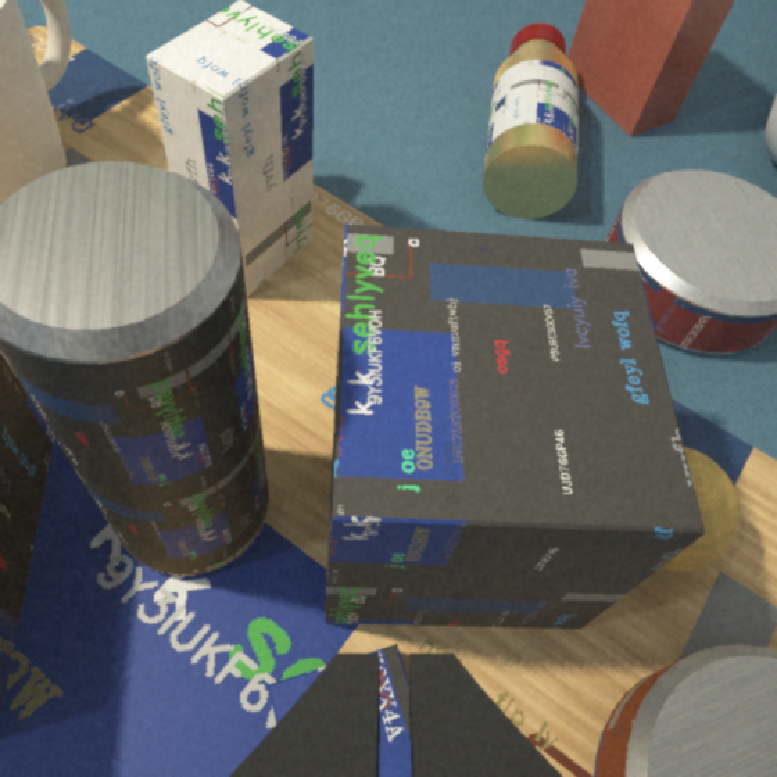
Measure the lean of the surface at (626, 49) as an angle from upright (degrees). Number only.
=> 0
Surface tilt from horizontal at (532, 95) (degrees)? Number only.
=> 15
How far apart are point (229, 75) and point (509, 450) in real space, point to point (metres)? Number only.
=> 0.15
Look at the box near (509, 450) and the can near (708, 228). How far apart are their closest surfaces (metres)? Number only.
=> 0.06
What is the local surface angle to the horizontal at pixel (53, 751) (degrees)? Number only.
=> 0
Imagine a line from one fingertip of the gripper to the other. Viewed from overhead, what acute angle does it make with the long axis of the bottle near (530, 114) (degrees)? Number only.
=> 81
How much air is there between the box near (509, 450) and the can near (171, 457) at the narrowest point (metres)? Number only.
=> 0.02
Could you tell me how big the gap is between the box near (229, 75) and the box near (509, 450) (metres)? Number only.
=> 0.06
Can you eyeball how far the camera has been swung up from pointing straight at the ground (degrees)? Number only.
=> 33
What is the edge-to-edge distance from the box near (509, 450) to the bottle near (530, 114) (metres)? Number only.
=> 0.10
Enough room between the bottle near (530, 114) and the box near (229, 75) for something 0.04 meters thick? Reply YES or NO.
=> YES.
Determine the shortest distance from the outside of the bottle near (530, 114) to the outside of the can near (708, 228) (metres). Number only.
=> 0.02
